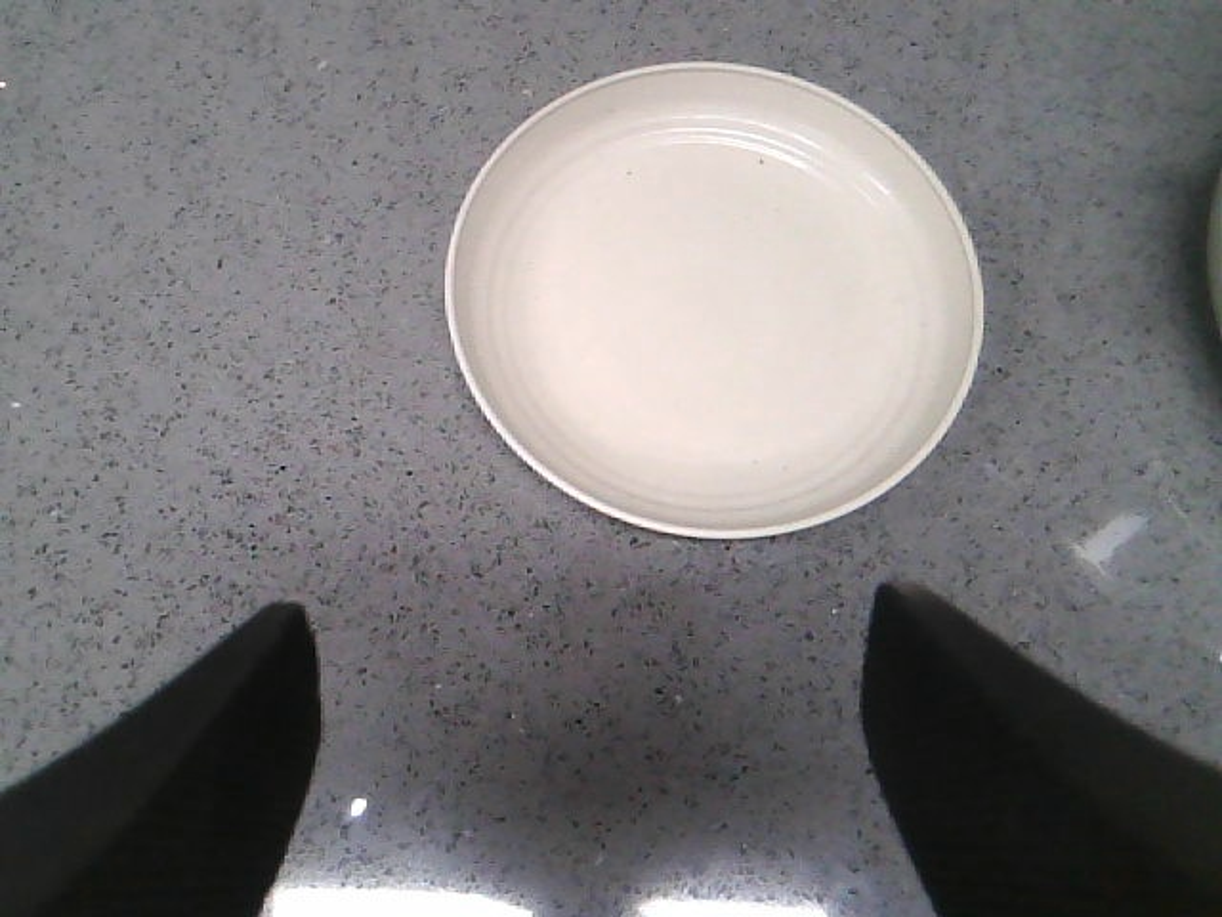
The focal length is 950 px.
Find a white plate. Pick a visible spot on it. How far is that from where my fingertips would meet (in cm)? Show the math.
Where the fingertips would meet: pixel (590, 657), depth ≈ 12.0 cm
White plate: pixel (715, 304), depth ≈ 36.5 cm
Forward = object depth − fingertip depth = 36.5 − 12.0 = 24.5 cm
Right of the fingertips ≈ 4.8 cm
Down from the fingertips ≈ -7.4 cm
Distance = √(forward² + right² + down²) = √(24.5² + 4.8² + (-7.4)²) = 26.0 cm
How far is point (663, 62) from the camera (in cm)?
41.7
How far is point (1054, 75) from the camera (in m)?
0.42
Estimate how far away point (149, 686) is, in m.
0.32
